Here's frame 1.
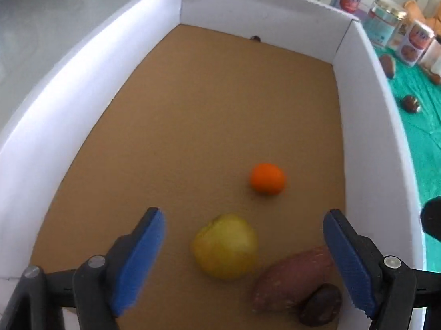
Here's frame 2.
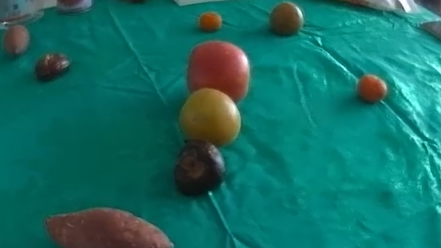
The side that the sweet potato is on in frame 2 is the left.
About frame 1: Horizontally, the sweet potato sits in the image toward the right.
